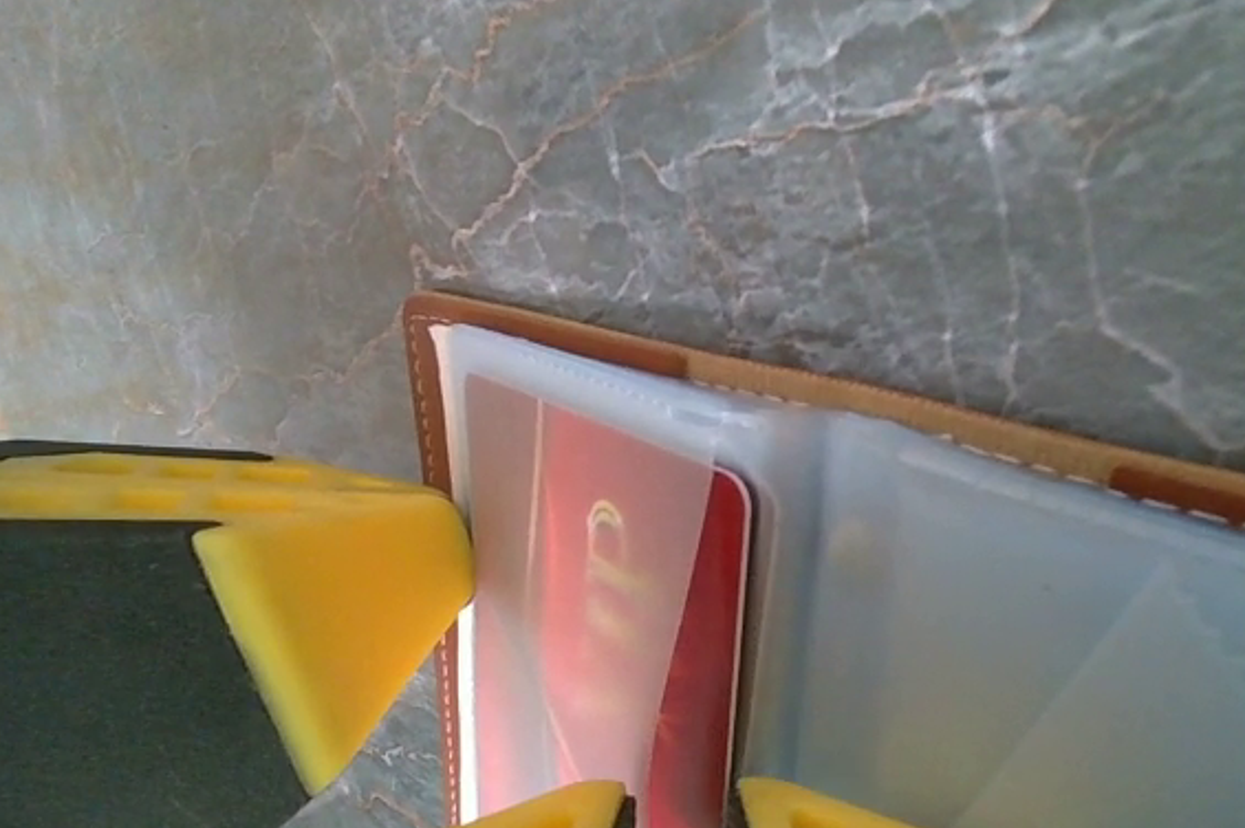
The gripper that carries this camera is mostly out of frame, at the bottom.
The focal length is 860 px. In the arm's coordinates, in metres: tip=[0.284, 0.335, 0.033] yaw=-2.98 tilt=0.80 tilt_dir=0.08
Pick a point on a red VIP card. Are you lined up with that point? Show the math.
Red VIP card: pixel (613, 549)
Where the gripper would land if it went straight down: (725, 785)
Error right in the picture ≈ -0.020 m
Error up in the picture ≈ 0.022 m
Picture right, in the arm's axes = (cos(yaw), sin(yaw)) = (cos(-2.98), sin(-2.98)) = (-0.987, -0.161)
Picture up, in the arm's axes = (-sin(yaw), cos(yaw)) = (0.161, -0.987)
Move = error right × picture right + error up × picture up = -0.020 × (-0.987, -0.161) + 0.022 × (0.161, -0.987) = (0.023, -0.018) m
Target = tip + move = (0.284, 0.335) + (0.023, -0.018) = (0.307, 0.317) m
Distance to move = √(0.023² + (-0.018)²) = 0.029 m
Lined up (within 0.02 m)? 0.029 ≥ 0.02, so no
